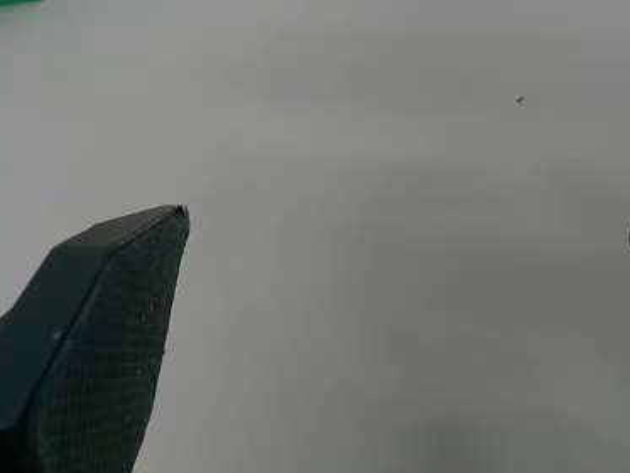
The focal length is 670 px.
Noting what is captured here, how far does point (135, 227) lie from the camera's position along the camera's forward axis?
0.287ft

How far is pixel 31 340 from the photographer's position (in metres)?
0.066

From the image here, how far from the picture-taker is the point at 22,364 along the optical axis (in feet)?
0.208

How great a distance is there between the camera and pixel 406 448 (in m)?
0.122

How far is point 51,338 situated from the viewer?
6.5cm

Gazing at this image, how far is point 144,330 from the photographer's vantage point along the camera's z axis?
8.5 centimetres

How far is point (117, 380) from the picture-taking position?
7.6cm
